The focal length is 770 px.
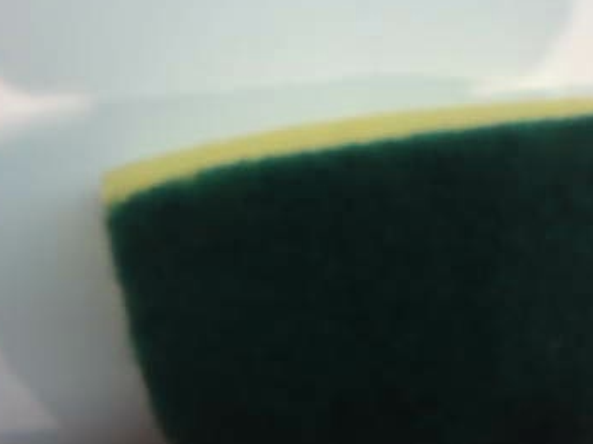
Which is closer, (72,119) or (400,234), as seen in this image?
(400,234)

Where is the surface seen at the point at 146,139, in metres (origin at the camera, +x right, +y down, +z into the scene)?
(-0.021, -0.011, 0.109)

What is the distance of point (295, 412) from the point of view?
0.087 meters

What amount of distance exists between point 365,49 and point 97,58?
0.037 metres

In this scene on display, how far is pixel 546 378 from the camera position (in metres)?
0.094

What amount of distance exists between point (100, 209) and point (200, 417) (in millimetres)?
36

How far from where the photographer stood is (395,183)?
0.086m

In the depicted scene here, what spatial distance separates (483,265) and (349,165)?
0.020 metres

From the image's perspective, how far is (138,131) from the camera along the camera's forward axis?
10.9cm

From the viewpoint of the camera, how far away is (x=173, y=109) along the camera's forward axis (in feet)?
0.358

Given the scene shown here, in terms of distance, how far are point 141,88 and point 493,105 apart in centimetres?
5.3

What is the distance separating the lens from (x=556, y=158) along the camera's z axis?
92 mm

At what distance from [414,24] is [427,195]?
38mm

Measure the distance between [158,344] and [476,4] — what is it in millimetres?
69

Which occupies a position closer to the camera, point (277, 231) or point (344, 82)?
point (277, 231)

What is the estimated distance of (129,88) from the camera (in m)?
0.108

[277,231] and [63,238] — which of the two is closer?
[277,231]

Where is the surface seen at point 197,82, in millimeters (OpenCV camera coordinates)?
(-14, -20, 109)

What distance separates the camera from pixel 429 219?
8.7 centimetres

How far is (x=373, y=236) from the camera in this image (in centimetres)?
8.6

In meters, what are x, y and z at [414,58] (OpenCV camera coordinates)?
(0.018, -0.025, 0.114)
